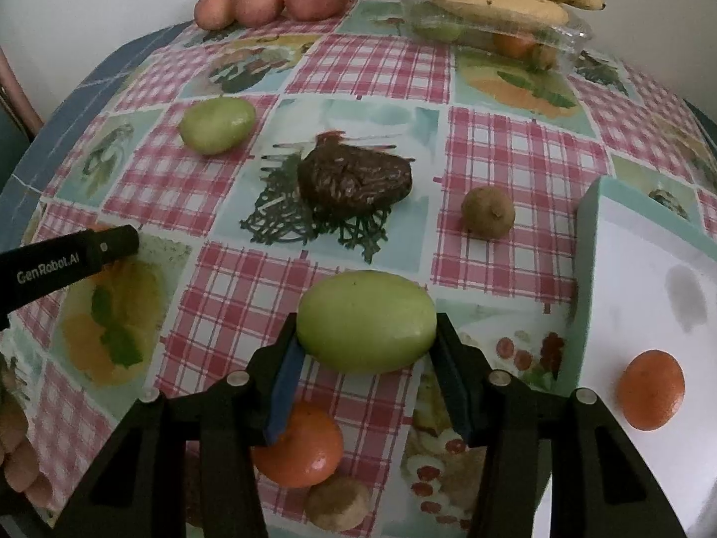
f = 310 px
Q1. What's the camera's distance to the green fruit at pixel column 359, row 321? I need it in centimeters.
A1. 9.7

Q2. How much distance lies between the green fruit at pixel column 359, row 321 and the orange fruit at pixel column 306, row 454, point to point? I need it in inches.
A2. 2.0

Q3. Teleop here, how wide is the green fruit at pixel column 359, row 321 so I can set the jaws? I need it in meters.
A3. 0.049

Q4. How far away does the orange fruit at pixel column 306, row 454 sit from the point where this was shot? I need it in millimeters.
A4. 86

